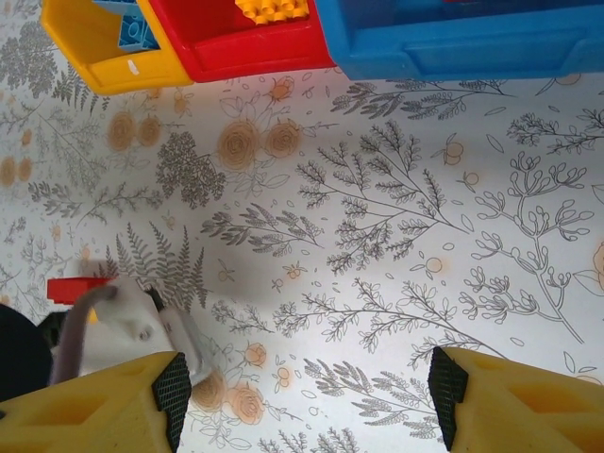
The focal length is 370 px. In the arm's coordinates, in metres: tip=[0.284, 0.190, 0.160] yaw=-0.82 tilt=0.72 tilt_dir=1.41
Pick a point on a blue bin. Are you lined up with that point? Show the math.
Blue bin: at (422, 40)
Going straight down, the gripper lands at: (421, 307)
Error right in the image ≈ 0.019 m
Error up in the image ≈ 0.132 m
Image right, in the arm's axes = (cos(yaw), sin(yaw)) = (cos(-0.82), sin(-0.82)) = (0.682, -0.731)
Image up, in the arm's axes = (-sin(yaw), cos(yaw)) = (0.731, 0.682)
Move = error right × image right + error up × image up = 0.019 × (0.682, -0.731) + 0.132 × (0.731, 0.682) = (0.109, 0.076) m
New position = tip + move = (0.284, 0.190) + (0.109, 0.076) = (0.393, 0.266) m
Distance to move = √(0.109² + 0.076²) = 0.133 m
Lined up (within 0.02 m)? 0.133 ≥ 0.02, so no
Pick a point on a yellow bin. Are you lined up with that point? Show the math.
Yellow bin: at (85, 30)
Going straight down, the gripper lands at: (421, 307)
Error right in the image ≈ -0.256 m
Error up in the image ≈ 0.230 m
Image right, in the arm's axes = (cos(yaw), sin(yaw)) = (cos(-0.82), sin(-0.82)) = (0.682, -0.731)
Image up, in the arm's axes = (-sin(yaw), cos(yaw)) = (0.731, 0.682)
Move = error right × image right + error up × image up = -0.256 × (0.682, -0.731) + 0.230 × (0.731, 0.682) = (-0.006, 0.344) m
New position = tip + move = (0.284, 0.190) + (-0.006, 0.344) = (0.278, 0.534) m
Distance to move = √((-0.006)² + 0.344²) = 0.344 m
Lined up (within 0.02 m)? 0.344 ≥ 0.02, so no
